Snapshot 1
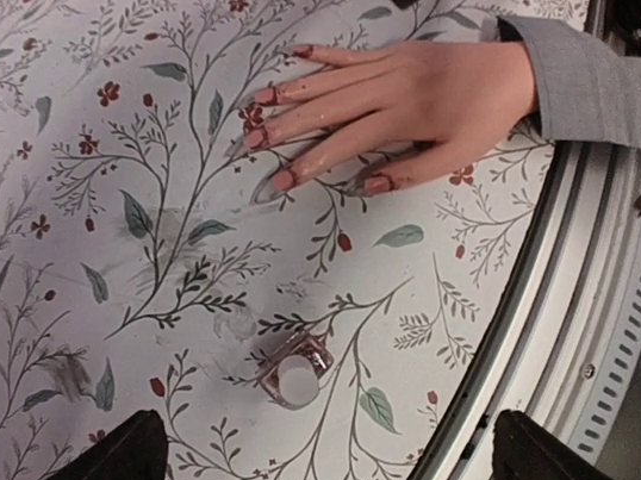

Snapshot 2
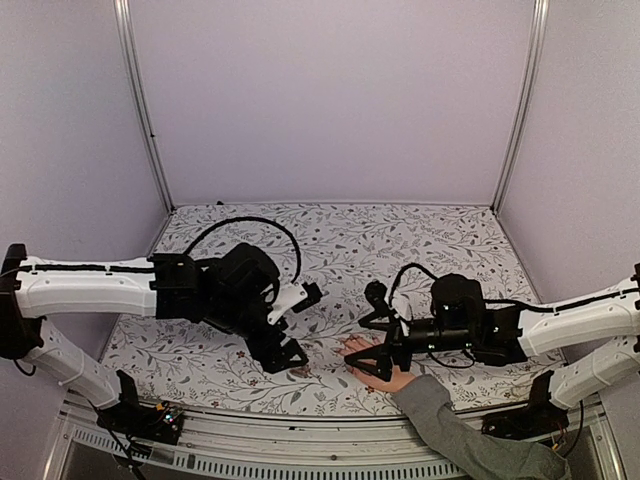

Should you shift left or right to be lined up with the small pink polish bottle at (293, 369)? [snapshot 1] left
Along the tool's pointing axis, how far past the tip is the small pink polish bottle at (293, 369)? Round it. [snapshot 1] ~2 in
